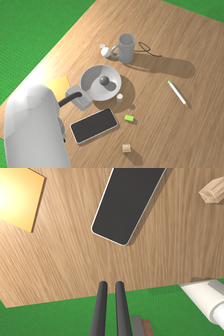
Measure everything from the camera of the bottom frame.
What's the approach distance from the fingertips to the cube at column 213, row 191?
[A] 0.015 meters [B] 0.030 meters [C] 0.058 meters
[C] 0.058 meters

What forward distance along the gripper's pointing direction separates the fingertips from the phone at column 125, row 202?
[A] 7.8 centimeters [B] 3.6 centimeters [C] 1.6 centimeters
[A] 7.8 centimeters

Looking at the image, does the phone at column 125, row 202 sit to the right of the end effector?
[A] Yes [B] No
[A] Yes

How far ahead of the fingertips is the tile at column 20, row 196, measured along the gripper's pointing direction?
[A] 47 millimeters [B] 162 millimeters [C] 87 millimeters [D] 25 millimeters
[C] 87 millimeters

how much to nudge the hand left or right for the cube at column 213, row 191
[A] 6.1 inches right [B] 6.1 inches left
[A] 6.1 inches right

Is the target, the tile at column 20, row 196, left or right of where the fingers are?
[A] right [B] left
[B] left

